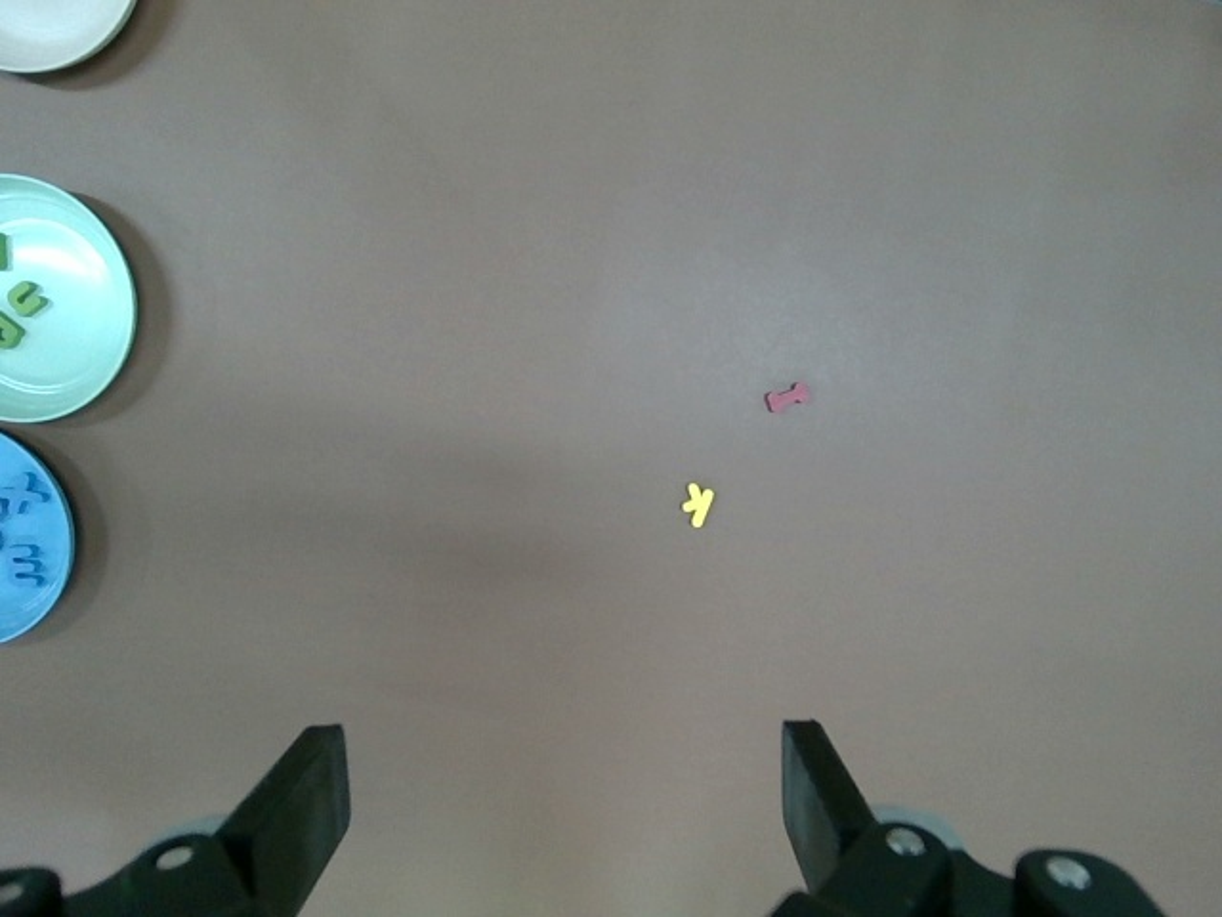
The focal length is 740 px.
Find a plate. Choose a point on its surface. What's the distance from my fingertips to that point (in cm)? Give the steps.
Where the fingertips would meet: pixel (567, 730), depth: about 16.4 cm
Plate: pixel (65, 277), depth: about 61.1 cm
Forward = object depth - fingertip depth = 61.1 - 16.4 = 44.7 cm
Right of the fingertips: about -44.8 cm
Down from the fingertips: about -21.3 cm
Straight-line distance = sqrt(forward^2 + right^2 + down^2) = sqrt(44.7^2 + (-44.8)^2 + (-21.3)^2) = 66.8 cm
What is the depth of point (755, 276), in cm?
60.4
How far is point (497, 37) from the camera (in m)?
0.589
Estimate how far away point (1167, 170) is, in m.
0.582
